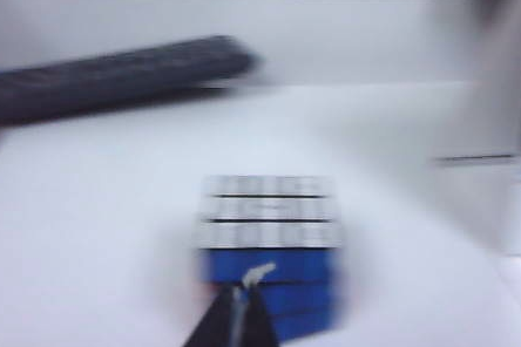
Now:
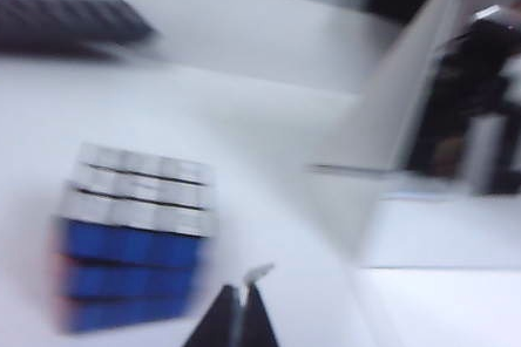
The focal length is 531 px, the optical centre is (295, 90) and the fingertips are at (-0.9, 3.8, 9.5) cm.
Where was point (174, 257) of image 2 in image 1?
[306, 271]
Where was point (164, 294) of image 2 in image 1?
[306, 309]
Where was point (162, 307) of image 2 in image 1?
[307, 322]
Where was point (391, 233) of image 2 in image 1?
out of view
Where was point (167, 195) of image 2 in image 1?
[289, 212]
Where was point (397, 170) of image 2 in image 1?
out of view
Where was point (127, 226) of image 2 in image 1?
[256, 247]
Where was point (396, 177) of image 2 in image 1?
out of view
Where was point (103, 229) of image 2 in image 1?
[236, 253]
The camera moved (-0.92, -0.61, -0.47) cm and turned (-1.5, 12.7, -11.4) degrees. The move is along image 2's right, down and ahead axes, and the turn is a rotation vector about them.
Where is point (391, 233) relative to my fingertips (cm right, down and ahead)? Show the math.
In image 1: out of view, so can't triangulate
Estimated depth ~ 32.8 cm
Right of the camera = (x - centre x) * depth / focal length = (391 - 295) * 32.8 / 531 = 5.9 cm
Down from the camera = (y - centre y) * depth / focal length = (233 - 90) * 32.8 / 531 = 8.8 cm
Offset = (right, down, depth) - fingertips = (5.9, 8.8, 32.8) - (-0.9, 3.8, 9.5) = (6.8, 5.0, 23.3) cm
Would closing now pinch that exact spot? no
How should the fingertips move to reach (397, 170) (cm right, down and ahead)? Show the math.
In image 1: out of view, so can't triangulate
Estimated depth ~ 32.0 cm
Right of the camera = (x - centre x) * depth / focal length = (397 - 295) * 32.0 / 531 = 6.1 cm
Down from the camera = (y - centre y) * depth / focal length = (170 - 90) * 32.0 / 531 = 4.8 cm
Offset = (right, down, depth) - fingertips = (6.1, 4.8, 32.0) - (-0.9, 3.8, 9.5) = (7.0, 1.0, 22.5) cm
Would closing now pinch that exact spot? no
